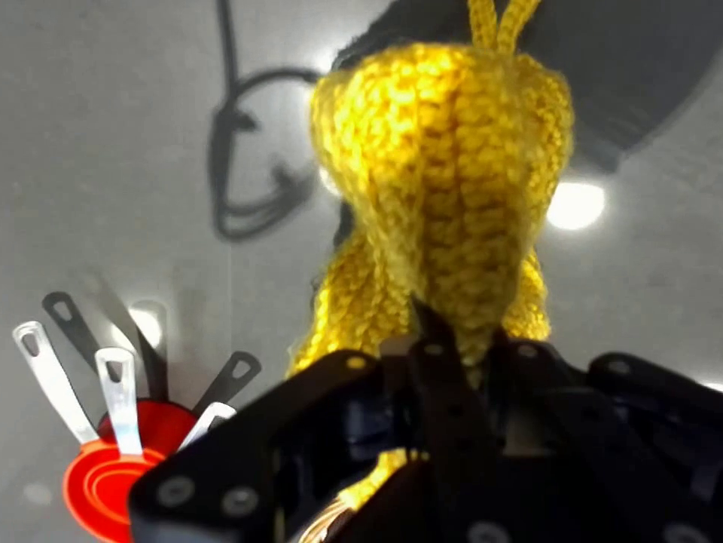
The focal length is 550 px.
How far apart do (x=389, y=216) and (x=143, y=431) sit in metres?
0.264

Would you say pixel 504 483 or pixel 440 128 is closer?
pixel 504 483

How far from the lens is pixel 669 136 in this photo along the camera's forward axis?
0.934ft

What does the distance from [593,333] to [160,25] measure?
292 mm

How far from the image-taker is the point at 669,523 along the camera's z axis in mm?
72

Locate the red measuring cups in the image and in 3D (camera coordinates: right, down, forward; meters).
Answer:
(111, 490), at (-0.160, 0.140, 0.351)

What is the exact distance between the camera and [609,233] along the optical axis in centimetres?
30.7

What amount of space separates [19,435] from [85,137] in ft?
0.758

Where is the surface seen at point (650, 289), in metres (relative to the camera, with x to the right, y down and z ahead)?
(0.165, 0.011, 0.318)

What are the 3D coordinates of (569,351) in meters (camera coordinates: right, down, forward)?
(0.126, 0.049, 0.337)

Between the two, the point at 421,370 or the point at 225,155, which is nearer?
the point at 421,370

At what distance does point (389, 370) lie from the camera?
128 millimetres

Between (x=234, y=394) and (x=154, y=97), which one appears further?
(x=234, y=394)

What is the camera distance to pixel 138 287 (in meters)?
0.336

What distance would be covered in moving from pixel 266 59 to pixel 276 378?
0.194 m

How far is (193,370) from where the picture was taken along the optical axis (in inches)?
14.13

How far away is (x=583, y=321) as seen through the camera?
0.329 meters

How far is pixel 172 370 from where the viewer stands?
360 mm
